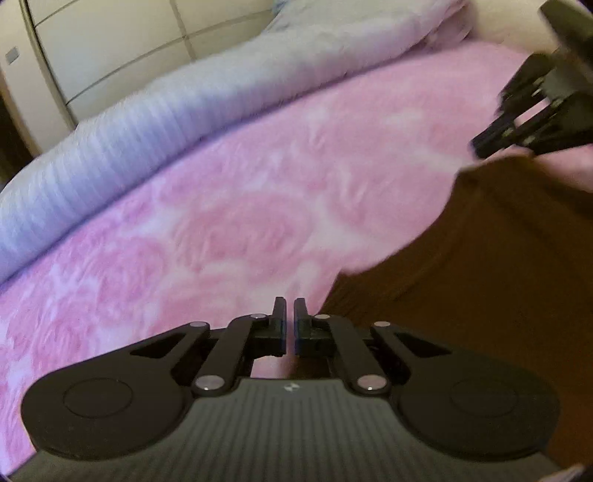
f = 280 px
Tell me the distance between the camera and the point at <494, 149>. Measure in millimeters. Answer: About 198 millimetres
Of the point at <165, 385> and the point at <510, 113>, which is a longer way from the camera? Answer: The point at <510, 113>
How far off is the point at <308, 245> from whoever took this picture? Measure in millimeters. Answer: About 201 millimetres
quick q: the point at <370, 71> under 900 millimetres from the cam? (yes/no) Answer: Yes
